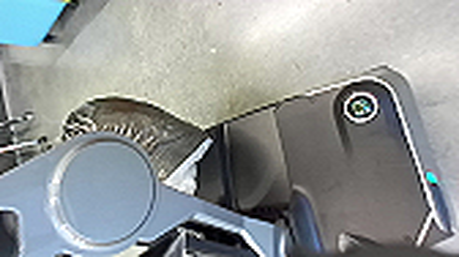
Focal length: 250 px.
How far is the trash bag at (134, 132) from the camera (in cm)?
48.6
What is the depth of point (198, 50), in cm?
101.9
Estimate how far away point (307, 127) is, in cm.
50.9
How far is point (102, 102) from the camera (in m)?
0.495
